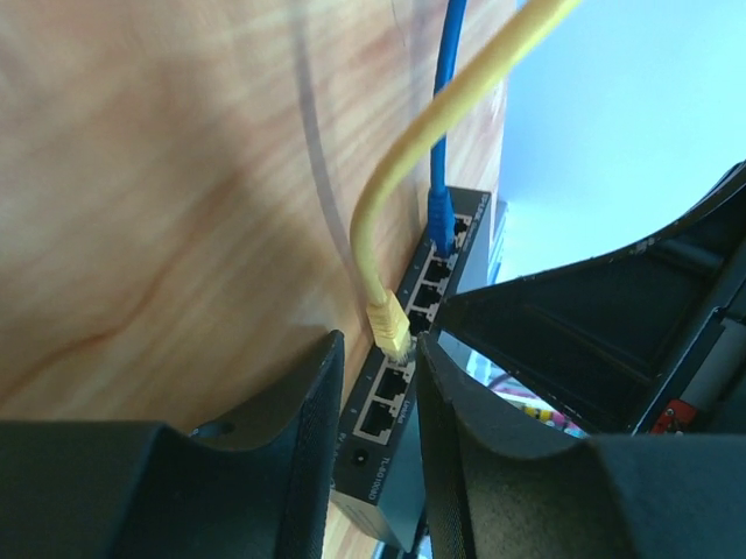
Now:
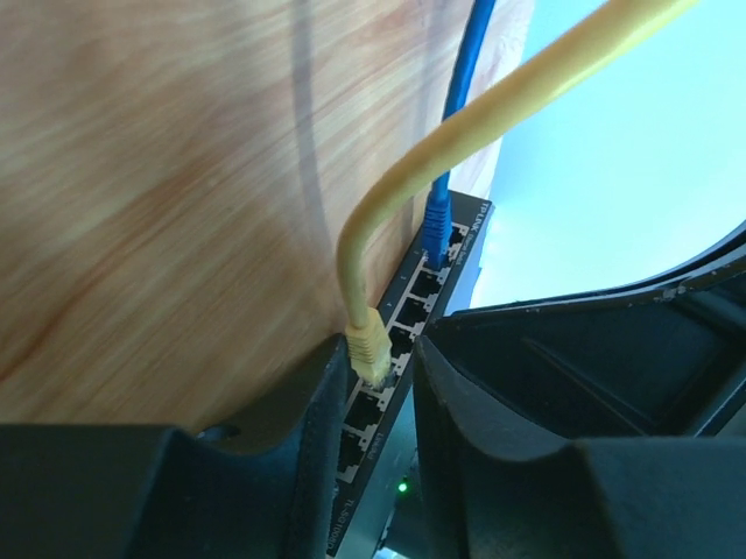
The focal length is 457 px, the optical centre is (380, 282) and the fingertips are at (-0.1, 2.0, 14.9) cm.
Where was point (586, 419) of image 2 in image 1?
[589, 369]
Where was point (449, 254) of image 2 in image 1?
[455, 242]
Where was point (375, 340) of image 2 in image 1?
[394, 318]
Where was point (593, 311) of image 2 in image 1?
[582, 272]
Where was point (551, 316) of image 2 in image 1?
[546, 281]
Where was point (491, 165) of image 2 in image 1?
[494, 164]
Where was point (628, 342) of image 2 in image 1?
[617, 296]
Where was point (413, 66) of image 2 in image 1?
[400, 82]
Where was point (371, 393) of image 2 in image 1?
[396, 368]
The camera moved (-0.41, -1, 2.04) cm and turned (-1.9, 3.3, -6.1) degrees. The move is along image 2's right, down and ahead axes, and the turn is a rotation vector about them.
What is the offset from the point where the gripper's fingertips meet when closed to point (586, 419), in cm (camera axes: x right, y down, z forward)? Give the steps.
Match in image 1: (589, 369)
Lens distortion: small
Corrected for the turn = (589, 369) rotated by (1.9, -3.3, 6.1) degrees = (548, 371)
Parallax in y = 371 - 419 = -48 px
Pixels from centre = 371 - 282 = 89 px
Depth = (focal length · move down - pixels from centre · move ahead) / parallax = (457 · (-1) - 89 · 2.04) / (-48) = (-457 - 181.56) / (-48) = -638.56 / (-48) = 13.3 cm
Right of the camera = (x - centre x) · depth / focal length = (586 - 380) · 13.3 / 457 = 6.0 cm
Down from the camera = (y - centre y) · depth / focal length = (419 - 282) · 13.3 / 457 = 4.0 cm
Offset = (right, down, depth) - fingertips = (6.0, 4.0, 13.3) - (-0.1, 2.0, 14.9) = (6.1, 2.0, -1.6) cm
Between the fingers? no
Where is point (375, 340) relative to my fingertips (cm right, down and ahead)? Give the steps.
Match in image 1: (394, 318)
Lens distortion: small
Corrected for the turn = (394, 318) rotated by (1.9, -3.3, 6.1) degrees = (365, 303)
Parallax in y = 303 - 340 = -37 px
Pixels from centre = 303 - 282 = 21 px
Depth = (focal length · move down - pixels from centre · move ahead) / parallax = (457 · (-1) - 21 · 2.04) / (-37) = (-457 - 42.84) / (-37) = -499.84 / (-37) = 13.5 cm
Right of the camera = (x - centre x) · depth / focal length = (375 - 380) · 13.5 / 457 = -0.1 cm
Down from the camera = (y - centre y) · depth / focal length = (340 - 282) · 13.5 / 457 = 1.7 cm
Offset = (right, down, depth) - fingertips = (-0.1, 1.7, 13.5) - (-0.1, 2.0, 14.9) = (0.0, -0.3, -1.4) cm
Between the fingers? maybe
